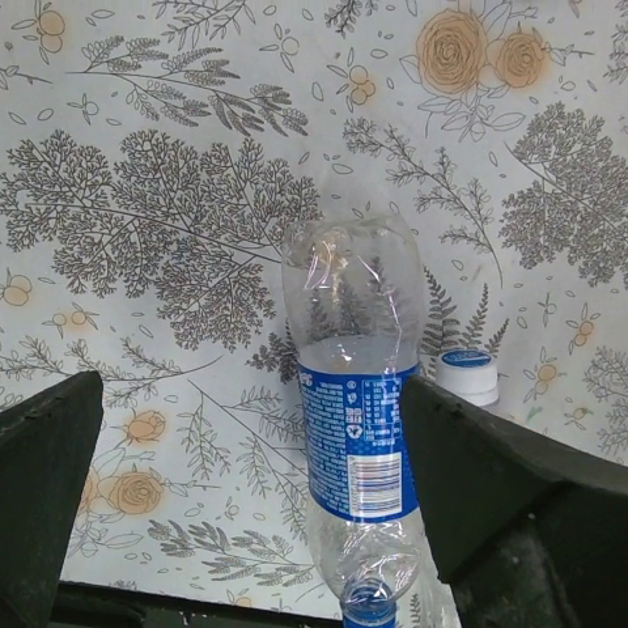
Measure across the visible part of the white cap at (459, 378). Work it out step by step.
Real size ≈ 2.9 cm
Edge pixels: (436, 378), (497, 378)
Apparent size = 497 − 436 = 61 px
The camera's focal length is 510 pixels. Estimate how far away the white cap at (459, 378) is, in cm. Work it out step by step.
Distance = focal length × real size / apparent size = 510 × 2.9 / 61 = 24.2 cm
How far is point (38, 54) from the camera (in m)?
0.218
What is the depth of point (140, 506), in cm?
27.9
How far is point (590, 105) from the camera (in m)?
0.279
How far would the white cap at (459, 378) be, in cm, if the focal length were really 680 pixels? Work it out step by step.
Distance = focal length × real size / apparent size = 680 × 2.9 / 61 = 32.3 cm
